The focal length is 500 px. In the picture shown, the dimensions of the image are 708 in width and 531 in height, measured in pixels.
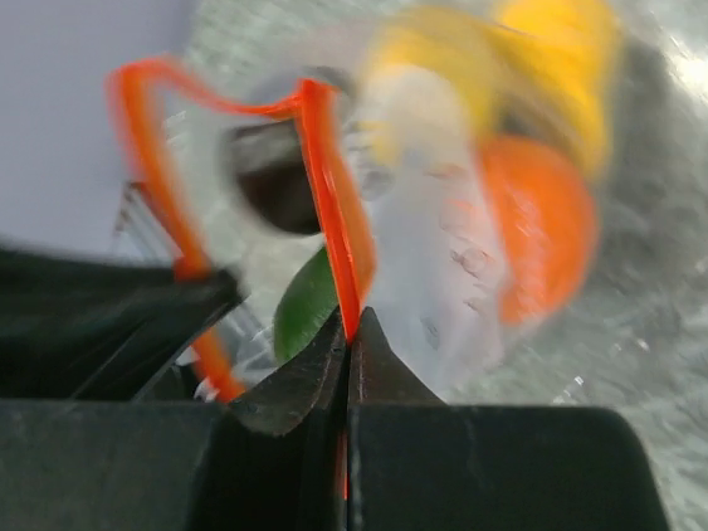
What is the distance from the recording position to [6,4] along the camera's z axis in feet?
1.44

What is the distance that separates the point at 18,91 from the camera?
0.49 meters

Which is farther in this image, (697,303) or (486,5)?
(486,5)

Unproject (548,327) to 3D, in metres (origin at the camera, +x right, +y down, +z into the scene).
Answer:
(0.128, 0.041, 0.321)

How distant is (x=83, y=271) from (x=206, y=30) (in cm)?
40.9

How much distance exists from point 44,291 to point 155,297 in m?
0.03

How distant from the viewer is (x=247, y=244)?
520 millimetres

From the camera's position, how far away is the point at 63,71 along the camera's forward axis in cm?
50.2

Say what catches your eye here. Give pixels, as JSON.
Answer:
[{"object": "zipper strip", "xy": [332, 208]}]

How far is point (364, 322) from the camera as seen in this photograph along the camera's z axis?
0.12 meters

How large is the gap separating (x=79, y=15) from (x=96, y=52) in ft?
0.12

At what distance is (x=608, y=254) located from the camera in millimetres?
289

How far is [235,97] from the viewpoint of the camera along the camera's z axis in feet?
1.61

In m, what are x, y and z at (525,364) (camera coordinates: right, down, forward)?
(0.118, 0.068, 0.337)

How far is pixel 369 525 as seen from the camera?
30 mm

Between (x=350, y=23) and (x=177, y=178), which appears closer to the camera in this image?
(x=350, y=23)

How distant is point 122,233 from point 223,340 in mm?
245

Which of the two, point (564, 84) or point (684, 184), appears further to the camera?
point (684, 184)
